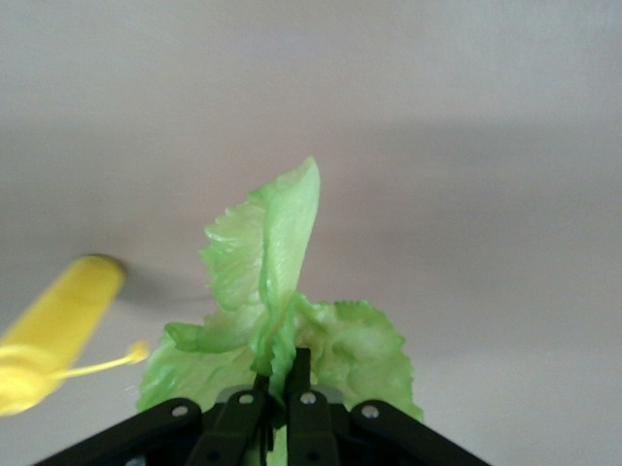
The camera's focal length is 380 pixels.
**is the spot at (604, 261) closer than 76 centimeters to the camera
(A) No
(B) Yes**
B

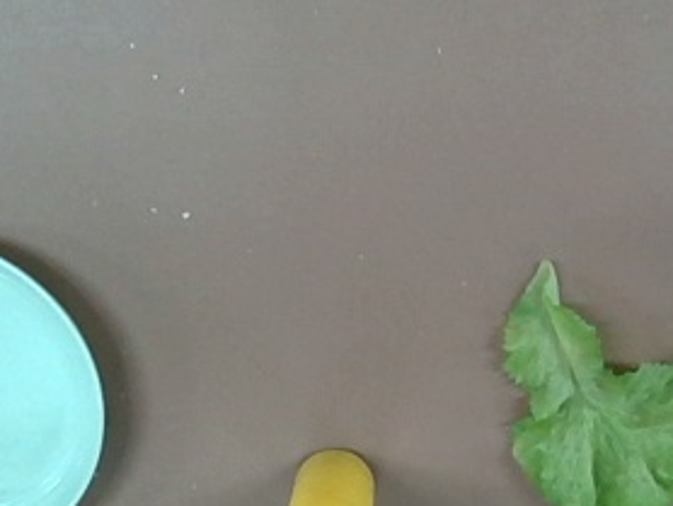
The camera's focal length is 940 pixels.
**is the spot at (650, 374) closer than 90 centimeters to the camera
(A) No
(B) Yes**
B

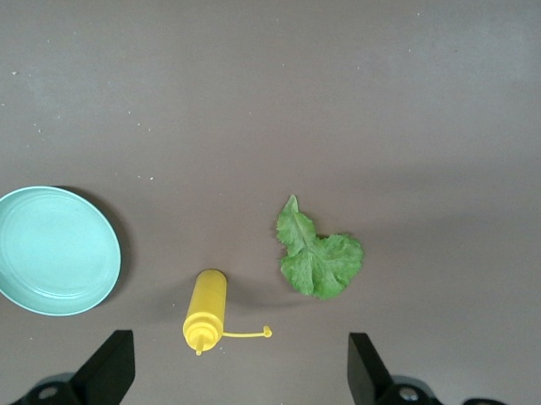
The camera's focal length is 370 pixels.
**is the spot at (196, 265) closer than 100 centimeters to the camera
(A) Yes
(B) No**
A

